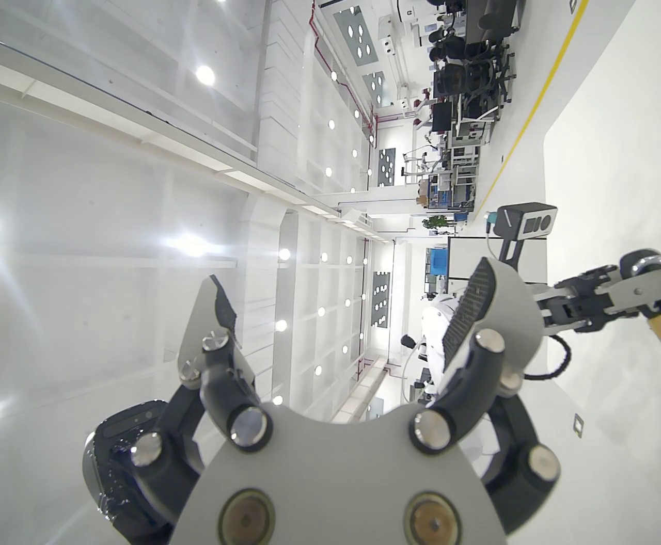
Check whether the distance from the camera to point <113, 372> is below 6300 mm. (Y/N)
Y
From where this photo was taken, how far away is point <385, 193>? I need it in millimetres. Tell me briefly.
Depth: 6585 mm.
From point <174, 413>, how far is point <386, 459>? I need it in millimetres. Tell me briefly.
Approximately 79 mm.
